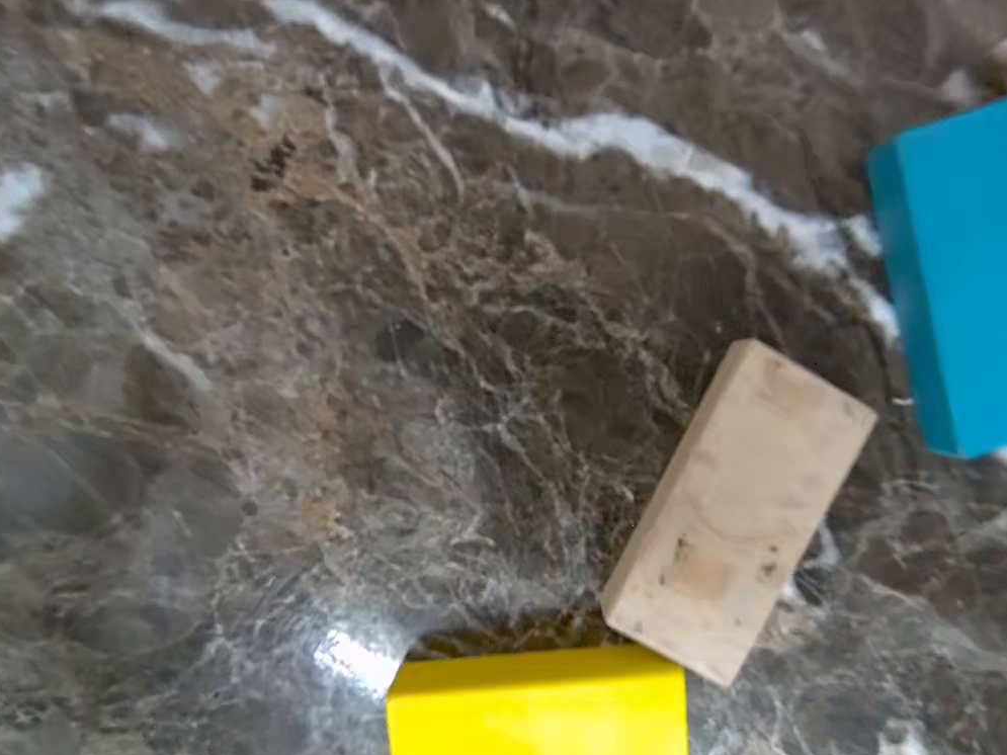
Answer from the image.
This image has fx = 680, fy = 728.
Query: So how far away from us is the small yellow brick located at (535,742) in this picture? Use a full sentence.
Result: The small yellow brick located at (535,742) sits 13.7 cm from the camera.
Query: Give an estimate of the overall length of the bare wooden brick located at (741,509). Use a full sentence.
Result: Taking its longest dimension, the bare wooden brick located at (741,509) measures about 6.0 cm.
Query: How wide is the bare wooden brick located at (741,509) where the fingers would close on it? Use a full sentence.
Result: The bare wooden brick located at (741,509) has a width of 3.2 cm.
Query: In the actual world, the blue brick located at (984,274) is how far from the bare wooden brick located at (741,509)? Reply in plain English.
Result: Straight-line distance, the blue brick located at (984,274) to the bare wooden brick located at (741,509): 6.2 cm.
